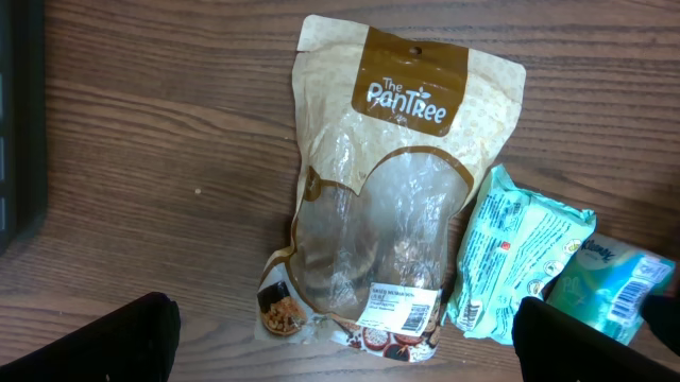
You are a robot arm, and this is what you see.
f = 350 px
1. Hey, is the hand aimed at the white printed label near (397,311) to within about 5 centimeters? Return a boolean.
False
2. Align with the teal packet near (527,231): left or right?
Right.
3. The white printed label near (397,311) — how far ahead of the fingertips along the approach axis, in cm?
10.1 centimeters.
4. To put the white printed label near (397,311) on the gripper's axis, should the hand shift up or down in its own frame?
Down.
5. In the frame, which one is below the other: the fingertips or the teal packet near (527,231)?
The fingertips.
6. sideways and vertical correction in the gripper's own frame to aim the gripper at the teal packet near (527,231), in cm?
Right: 12.2 centimeters, down: 5.1 centimeters.
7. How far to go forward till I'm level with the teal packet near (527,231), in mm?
120 millimeters.
